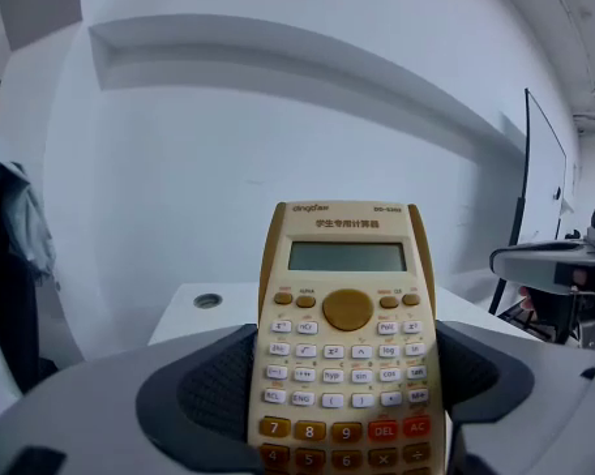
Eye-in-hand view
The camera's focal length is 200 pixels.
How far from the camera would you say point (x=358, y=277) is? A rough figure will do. It's about 10 centimetres away.
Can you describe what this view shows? A gripper with dark pads is holding a cream and gold-brown calculator upright in front of the camera. Behind it are a white table with a round hole fitting and a plain white wall with a recessed section. Dark clothing or fabric is partly visible at the left, and a white board on a dark frame stands at the right.
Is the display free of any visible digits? Yes, it looks blank.
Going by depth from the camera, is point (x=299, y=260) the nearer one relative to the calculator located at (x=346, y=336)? No.
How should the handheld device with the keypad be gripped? Hold it gently by its two side edges so that the buttons and screen aren't pressed.
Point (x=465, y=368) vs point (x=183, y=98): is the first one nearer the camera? Yes.
